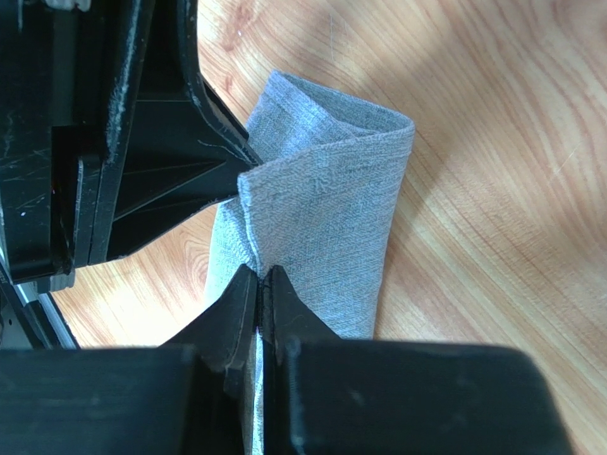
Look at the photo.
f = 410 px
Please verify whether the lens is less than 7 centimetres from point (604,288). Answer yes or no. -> no
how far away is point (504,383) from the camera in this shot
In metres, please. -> Roughly 0.034 metres.
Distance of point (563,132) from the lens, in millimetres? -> Point (563,132) sits about 158 millimetres away.
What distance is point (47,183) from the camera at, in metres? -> The depth is 0.084 metres.
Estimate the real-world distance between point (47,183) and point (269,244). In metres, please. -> Best guess: 0.070 metres.
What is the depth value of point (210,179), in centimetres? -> About 14.9 centimetres.
